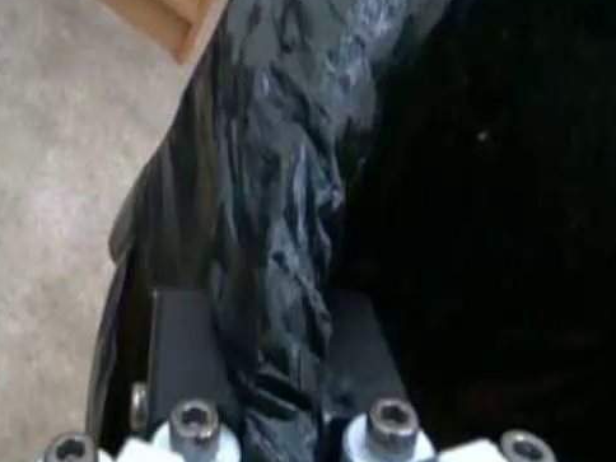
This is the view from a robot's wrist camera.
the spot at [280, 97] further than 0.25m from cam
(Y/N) N.
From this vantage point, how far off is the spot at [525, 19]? Approx. 0.181m.
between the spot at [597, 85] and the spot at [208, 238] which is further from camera The spot at [597, 85].
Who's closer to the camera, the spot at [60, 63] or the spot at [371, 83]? The spot at [371, 83].
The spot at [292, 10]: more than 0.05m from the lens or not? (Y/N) Y.
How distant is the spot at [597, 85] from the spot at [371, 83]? Approx. 0.108m.
